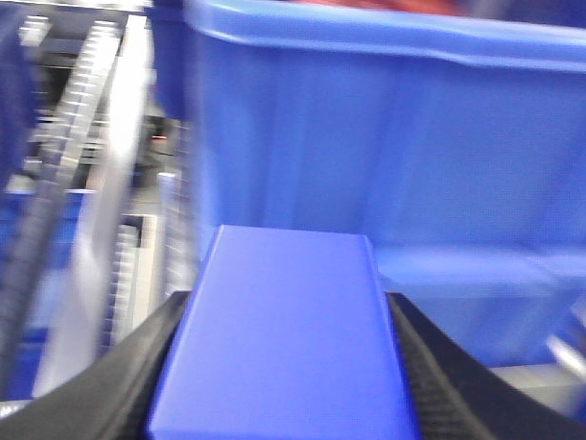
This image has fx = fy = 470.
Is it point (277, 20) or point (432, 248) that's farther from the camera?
point (432, 248)

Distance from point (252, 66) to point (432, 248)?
approx. 0.177 metres

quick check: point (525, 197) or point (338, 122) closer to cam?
point (338, 122)

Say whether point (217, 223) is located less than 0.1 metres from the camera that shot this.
no

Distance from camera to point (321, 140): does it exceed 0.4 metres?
no

